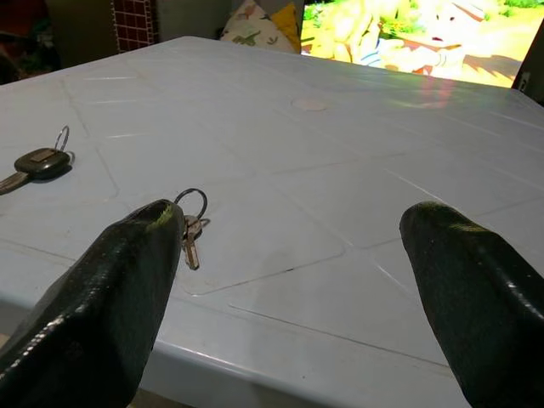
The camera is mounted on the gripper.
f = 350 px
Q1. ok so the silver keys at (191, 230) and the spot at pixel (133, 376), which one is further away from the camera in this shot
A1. silver keys at (191, 230)

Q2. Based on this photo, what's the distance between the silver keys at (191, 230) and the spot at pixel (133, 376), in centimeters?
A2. 17.4

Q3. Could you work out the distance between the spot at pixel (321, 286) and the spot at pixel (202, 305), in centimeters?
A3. 7.2

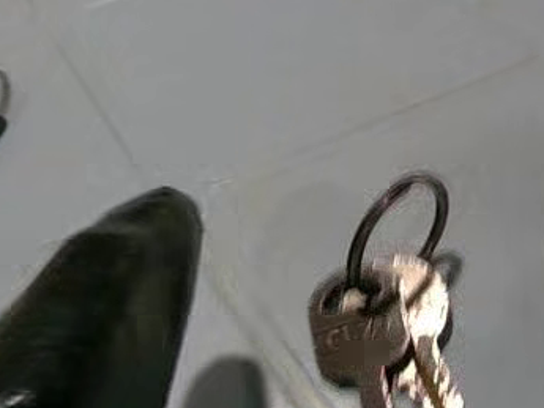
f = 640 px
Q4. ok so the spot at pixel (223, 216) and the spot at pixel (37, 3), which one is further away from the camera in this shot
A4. spot at pixel (37, 3)

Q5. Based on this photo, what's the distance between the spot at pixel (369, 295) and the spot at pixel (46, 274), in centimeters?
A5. 6.9

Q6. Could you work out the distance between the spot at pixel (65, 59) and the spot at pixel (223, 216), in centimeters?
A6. 10.0

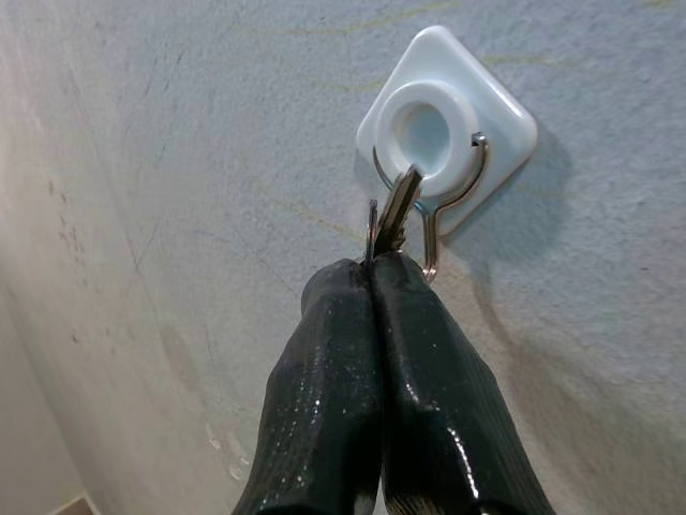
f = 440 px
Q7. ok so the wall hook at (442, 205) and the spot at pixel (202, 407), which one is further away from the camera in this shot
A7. spot at pixel (202, 407)

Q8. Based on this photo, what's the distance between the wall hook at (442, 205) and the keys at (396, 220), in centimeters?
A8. 1.3

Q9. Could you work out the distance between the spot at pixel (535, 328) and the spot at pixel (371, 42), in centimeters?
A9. 9.2

